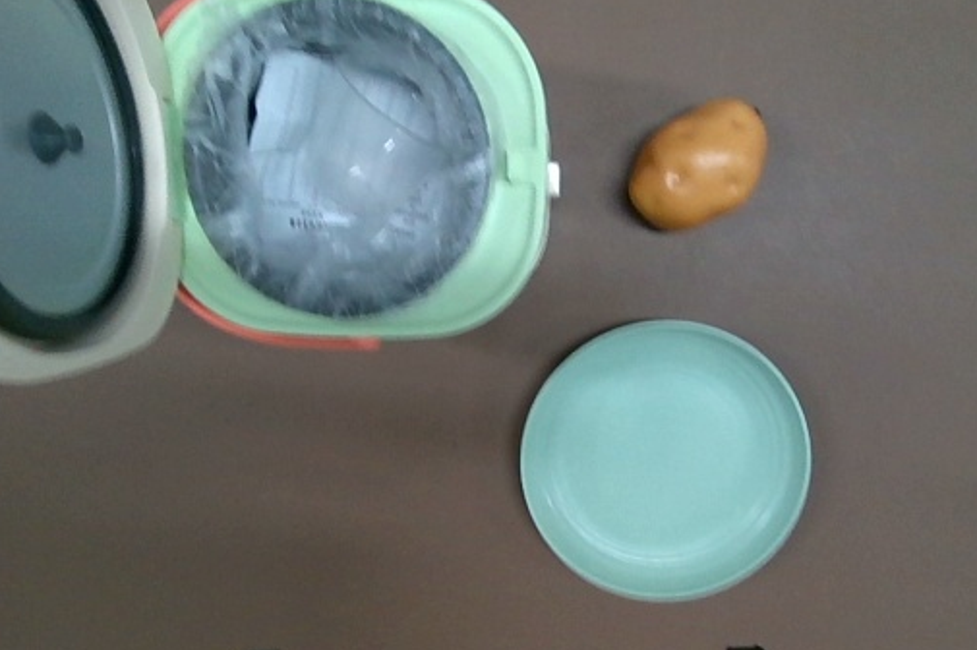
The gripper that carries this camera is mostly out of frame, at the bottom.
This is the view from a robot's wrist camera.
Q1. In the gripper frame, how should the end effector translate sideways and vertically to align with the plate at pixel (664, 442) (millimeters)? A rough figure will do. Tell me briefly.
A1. You'd move 81 mm right and 34 mm down.

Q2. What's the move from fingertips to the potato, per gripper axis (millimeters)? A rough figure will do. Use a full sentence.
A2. To land the fingertips on the potato, translate the gripper 91 mm right, 145 mm up and 309 mm forward.

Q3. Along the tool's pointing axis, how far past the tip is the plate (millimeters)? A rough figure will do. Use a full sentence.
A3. Counting only the direction the gripper points, the plate is ahead of the jaw tips by 368 mm.

